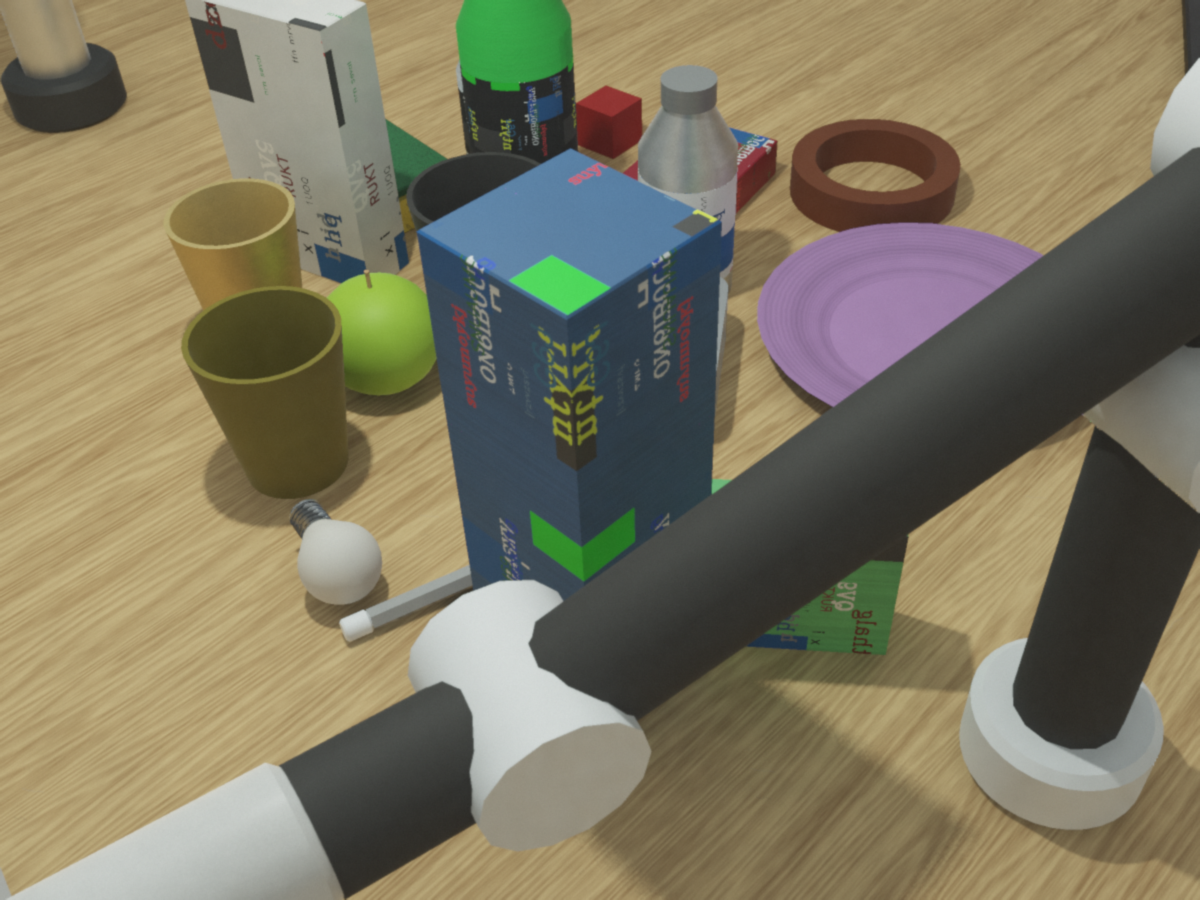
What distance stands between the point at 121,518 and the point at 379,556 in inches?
5.84

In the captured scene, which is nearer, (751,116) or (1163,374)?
(1163,374)

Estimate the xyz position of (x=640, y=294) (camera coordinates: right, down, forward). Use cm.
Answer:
(1.2, -4.7, 37.9)

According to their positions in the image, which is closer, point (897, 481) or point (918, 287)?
point (897, 481)

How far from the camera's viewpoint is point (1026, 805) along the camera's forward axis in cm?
47.5

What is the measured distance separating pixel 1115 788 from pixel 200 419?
47.7cm

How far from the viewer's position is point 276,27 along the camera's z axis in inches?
25.70

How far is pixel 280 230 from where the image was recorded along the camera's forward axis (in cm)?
65.0

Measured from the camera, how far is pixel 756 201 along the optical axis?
811mm

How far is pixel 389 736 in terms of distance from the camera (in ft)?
1.149

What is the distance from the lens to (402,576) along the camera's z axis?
1.925ft

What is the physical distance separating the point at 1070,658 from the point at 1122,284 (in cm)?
16.7

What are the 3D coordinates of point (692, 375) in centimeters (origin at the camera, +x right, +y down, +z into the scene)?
(3.1, -2.5, 42.4)

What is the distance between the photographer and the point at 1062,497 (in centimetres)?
60.9

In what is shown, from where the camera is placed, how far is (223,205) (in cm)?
69.0

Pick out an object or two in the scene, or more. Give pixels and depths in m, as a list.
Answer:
- cup (234, 223): 0.697 m
- bulb (334, 555): 0.551 m

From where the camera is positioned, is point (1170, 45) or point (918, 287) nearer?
point (918, 287)

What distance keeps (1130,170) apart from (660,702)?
622mm
